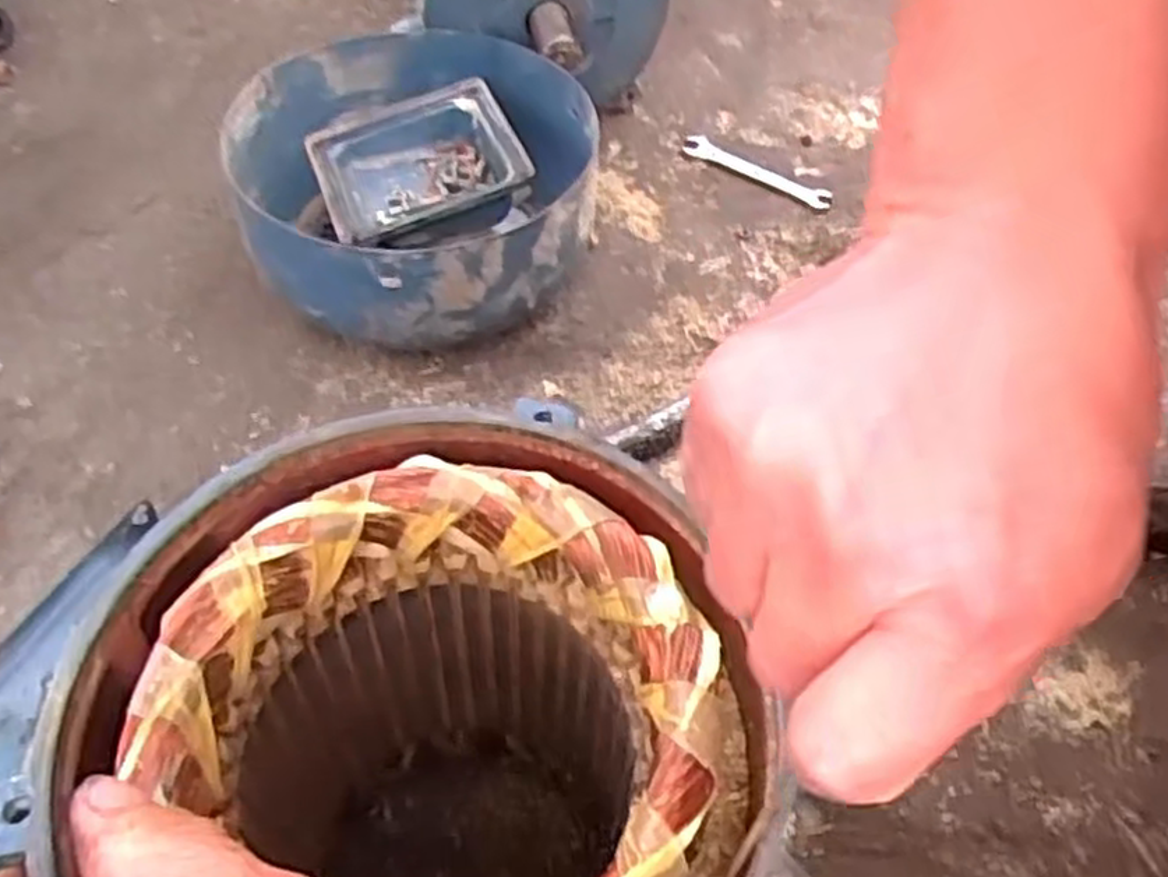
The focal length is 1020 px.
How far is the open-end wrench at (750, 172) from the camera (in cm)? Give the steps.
Edge pixels: (683, 141), (831, 203)
Real size across the line of sight ≈ 11.8 cm
Size in pixels = √((831 − 683)² + (203 − 141)²) = 160 px
Depth = focal length × real size ÷ size in pixels = 1020 × 11.8 ÷ 160 = 75.2 cm
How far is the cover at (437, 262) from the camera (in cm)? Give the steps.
Edge pixels: (221, 168), (597, 168)
Real size across the line of sight ≈ 23.5 cm
Size in pixels = 597 − 221 = 376 px
Depth = focal length × real size ÷ size in pixels = 1020 × 23.5 ÷ 376 = 63.8 cm
